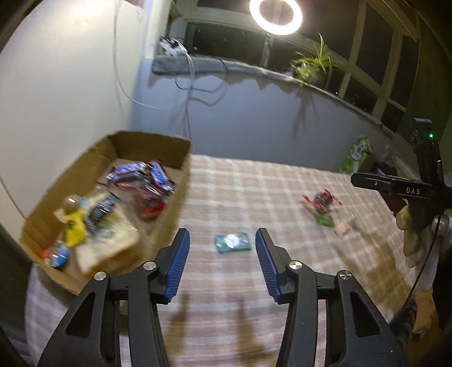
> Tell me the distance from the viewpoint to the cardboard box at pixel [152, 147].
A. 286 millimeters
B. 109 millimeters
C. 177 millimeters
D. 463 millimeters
A
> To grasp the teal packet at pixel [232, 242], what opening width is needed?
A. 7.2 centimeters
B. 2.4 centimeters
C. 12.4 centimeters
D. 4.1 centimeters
B
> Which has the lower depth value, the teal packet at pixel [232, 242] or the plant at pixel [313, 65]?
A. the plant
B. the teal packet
B
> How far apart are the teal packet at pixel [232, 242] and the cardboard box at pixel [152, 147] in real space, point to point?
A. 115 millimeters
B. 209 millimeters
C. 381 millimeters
B
